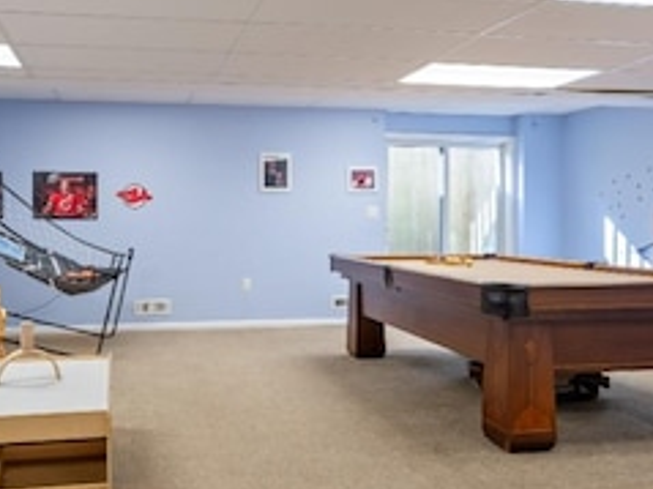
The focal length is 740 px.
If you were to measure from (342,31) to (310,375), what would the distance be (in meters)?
2.63

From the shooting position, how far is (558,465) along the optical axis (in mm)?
3806

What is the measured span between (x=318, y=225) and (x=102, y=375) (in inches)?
190

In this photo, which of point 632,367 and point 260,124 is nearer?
point 632,367

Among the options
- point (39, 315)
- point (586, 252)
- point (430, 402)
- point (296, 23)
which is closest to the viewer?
point (296, 23)

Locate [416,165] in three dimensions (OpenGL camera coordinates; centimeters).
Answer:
(108, 101, -925)

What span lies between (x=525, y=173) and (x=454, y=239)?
119 cm

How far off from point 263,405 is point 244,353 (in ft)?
5.61

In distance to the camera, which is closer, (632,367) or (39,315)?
(632,367)

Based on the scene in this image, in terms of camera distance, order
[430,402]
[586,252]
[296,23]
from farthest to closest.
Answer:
[586,252] > [430,402] > [296,23]

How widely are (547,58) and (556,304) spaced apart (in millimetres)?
2036

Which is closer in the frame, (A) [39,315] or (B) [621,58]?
(B) [621,58]

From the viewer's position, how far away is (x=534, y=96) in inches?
273

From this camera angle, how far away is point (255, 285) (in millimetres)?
7960

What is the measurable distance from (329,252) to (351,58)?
11.1 feet

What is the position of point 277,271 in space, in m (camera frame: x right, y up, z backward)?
(-0.57, -0.27, -8.03)

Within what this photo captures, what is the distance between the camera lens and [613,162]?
8.30 m

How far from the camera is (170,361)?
6.03 m

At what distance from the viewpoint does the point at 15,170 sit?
7.21m

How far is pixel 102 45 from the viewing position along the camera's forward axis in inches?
181

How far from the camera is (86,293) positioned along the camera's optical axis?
7.10 meters

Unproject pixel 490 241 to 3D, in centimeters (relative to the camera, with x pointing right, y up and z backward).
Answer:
(201, 7, -949)

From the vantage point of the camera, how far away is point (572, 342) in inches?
163
